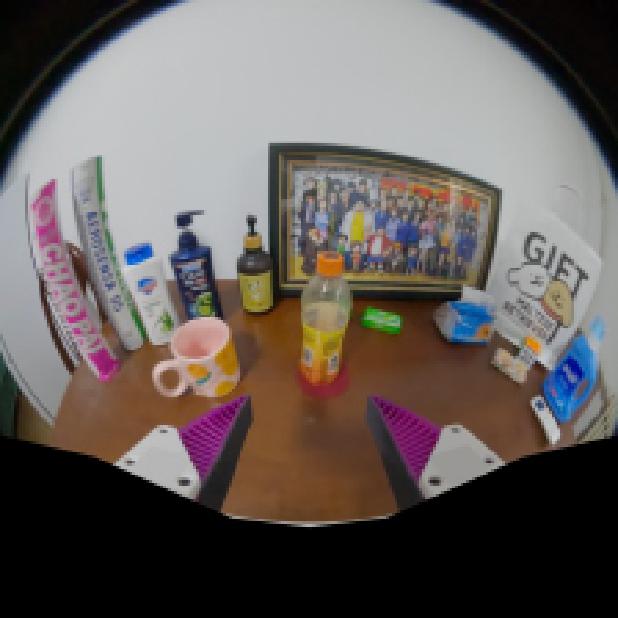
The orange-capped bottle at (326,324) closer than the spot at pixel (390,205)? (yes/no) yes
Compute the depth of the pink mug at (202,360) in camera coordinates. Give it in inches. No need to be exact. The camera is 11 in from the pink mug at (202,360).
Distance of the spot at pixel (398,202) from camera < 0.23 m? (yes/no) no
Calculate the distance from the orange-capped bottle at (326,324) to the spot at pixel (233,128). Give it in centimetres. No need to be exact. Roughly 49 cm.
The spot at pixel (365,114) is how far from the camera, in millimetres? Depth: 413 mm.
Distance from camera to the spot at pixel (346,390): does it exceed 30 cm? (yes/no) yes
